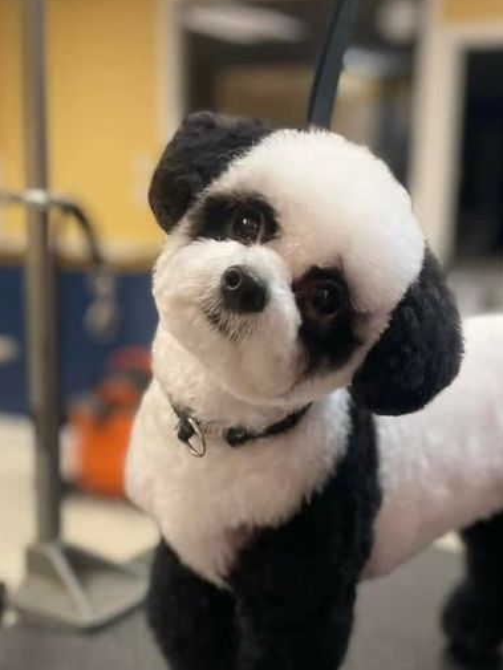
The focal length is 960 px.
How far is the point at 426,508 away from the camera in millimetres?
733

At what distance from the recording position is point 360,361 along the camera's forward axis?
566mm

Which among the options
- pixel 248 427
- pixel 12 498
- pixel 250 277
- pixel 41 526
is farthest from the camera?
pixel 12 498

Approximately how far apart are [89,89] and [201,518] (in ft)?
12.3

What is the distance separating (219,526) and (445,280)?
0.73 feet

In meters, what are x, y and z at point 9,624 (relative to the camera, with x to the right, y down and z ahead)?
(-0.26, 0.31, 1.02)

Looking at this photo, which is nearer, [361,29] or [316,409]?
[316,409]

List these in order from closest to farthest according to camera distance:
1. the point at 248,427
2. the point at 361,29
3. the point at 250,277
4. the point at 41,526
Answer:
the point at 250,277 → the point at 248,427 → the point at 41,526 → the point at 361,29

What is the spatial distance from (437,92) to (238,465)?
129 inches

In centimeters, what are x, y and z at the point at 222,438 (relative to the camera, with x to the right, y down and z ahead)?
(-2, 7, 63)

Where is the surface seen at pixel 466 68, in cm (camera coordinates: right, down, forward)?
(82, -101, 376)

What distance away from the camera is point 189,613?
28.6 inches

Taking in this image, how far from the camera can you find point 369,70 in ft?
14.0

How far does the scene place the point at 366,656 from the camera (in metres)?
0.96

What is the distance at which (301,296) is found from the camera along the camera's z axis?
21.6 inches

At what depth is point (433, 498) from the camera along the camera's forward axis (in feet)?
2.41

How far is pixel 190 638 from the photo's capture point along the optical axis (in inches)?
28.7

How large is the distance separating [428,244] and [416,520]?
0.81 ft

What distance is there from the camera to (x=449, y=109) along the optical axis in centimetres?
369

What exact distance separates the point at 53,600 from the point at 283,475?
475 millimetres

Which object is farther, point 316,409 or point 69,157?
point 69,157

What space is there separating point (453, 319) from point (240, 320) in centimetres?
14

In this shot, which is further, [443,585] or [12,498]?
[12,498]
